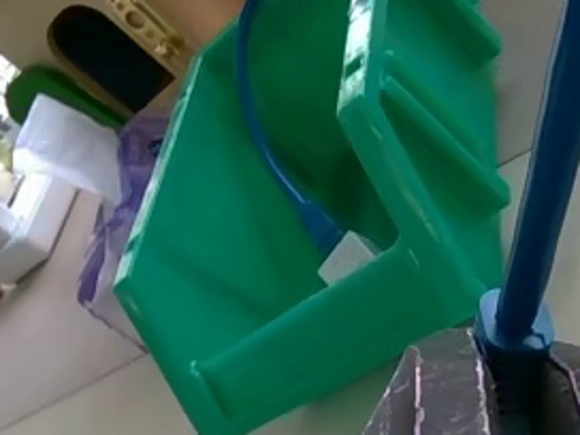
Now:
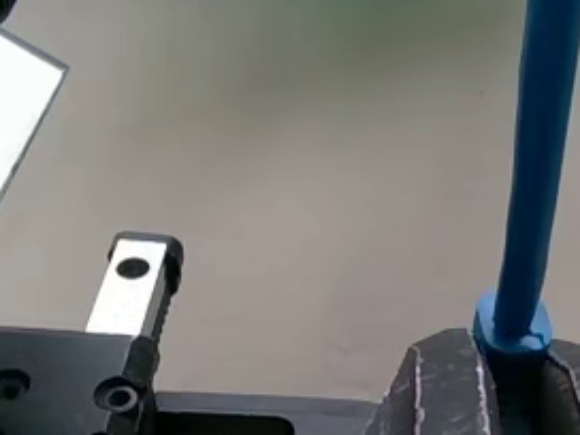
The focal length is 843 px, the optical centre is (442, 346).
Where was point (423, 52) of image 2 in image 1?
out of view
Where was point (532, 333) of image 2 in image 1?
on the gripper
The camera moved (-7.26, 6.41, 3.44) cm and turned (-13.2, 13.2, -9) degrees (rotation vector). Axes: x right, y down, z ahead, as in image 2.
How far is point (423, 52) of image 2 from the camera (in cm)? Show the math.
Same point in image 1: out of view, so can't triangulate
Depth ≈ 21.4 cm
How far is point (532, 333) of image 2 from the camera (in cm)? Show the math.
Same point in image 1: it moves with the camera, so can't triangulate
Depth ≈ 9.6 cm
